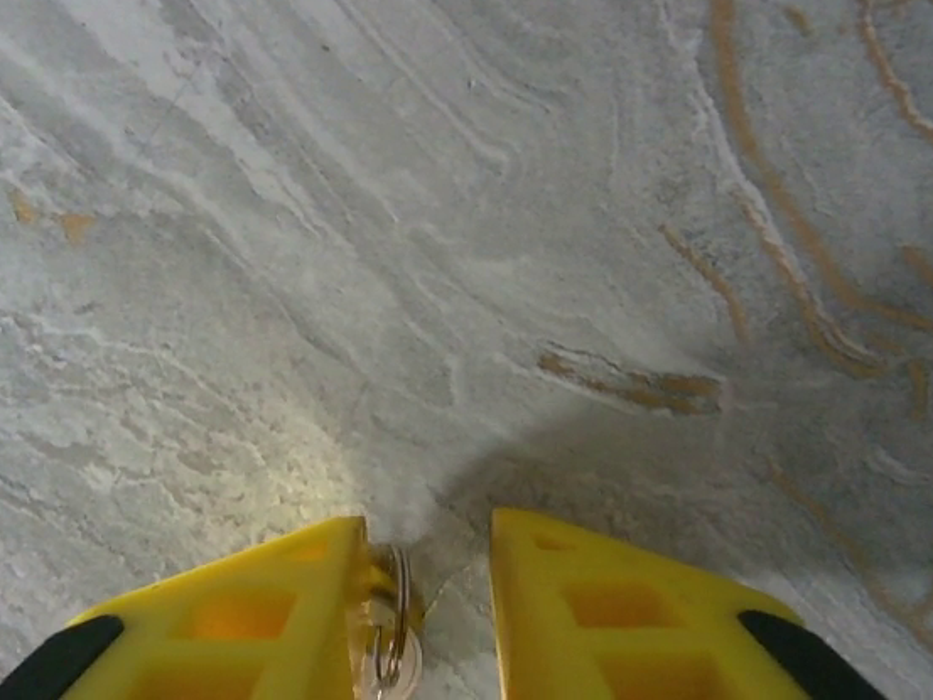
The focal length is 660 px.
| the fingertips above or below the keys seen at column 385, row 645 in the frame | Above. |
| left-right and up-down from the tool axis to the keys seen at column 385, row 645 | Left 0.007 m, down 0.018 m. |
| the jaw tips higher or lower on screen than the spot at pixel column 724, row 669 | Higher. |
